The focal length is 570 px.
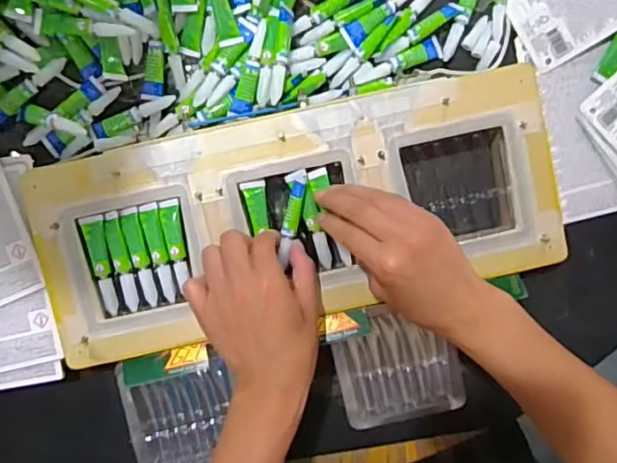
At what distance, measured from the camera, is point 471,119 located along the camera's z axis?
18.35 inches

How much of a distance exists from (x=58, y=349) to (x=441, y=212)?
0.341 metres

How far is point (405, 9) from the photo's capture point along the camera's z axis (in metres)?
0.484

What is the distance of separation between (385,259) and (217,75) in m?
0.218

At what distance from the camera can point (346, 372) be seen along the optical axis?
1.616 feet

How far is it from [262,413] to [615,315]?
0.339 metres

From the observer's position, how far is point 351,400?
494mm

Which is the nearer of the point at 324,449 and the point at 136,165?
the point at 136,165

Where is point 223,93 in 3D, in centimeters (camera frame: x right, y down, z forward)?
(-7.2, -11.7, 48.2)

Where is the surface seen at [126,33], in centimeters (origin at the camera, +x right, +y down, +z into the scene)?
(-15.0, -16.4, 47.1)

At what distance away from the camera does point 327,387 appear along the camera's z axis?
20.40 inches

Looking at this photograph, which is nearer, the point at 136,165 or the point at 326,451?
the point at 136,165

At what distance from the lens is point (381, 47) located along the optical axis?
19.08 inches

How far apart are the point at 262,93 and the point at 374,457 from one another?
0.347 meters

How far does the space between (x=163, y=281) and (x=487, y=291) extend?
258mm

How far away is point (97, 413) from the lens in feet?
1.643

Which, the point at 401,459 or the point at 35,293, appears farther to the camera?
the point at 401,459

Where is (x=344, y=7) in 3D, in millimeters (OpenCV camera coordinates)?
(30, -188, 479)

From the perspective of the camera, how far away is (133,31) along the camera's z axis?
1.547 feet

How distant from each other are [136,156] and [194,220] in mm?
69

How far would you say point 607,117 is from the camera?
49.3cm
